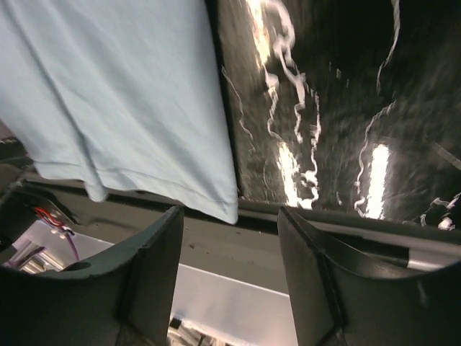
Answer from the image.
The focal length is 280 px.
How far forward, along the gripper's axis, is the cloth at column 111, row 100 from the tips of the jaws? Around 89 mm
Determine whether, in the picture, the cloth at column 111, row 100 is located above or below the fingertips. Above
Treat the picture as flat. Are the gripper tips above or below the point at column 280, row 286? Above
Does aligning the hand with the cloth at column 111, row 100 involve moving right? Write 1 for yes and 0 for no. 0
